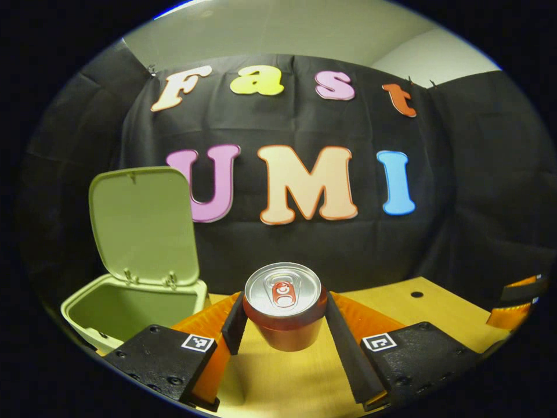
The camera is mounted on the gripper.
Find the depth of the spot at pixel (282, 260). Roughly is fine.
It's 635 millimetres away.
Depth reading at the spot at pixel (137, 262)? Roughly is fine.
It's about 227 millimetres away.
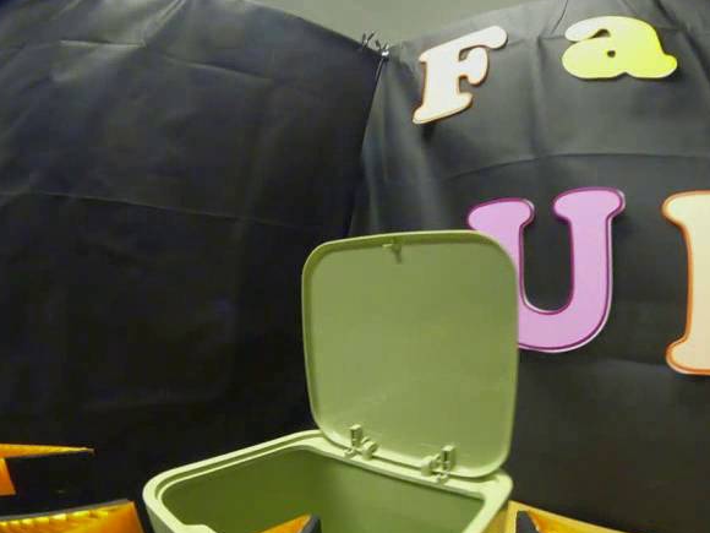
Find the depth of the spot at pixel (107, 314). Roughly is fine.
It's 710 millimetres away.
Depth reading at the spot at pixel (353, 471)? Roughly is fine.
It's about 290 millimetres away.
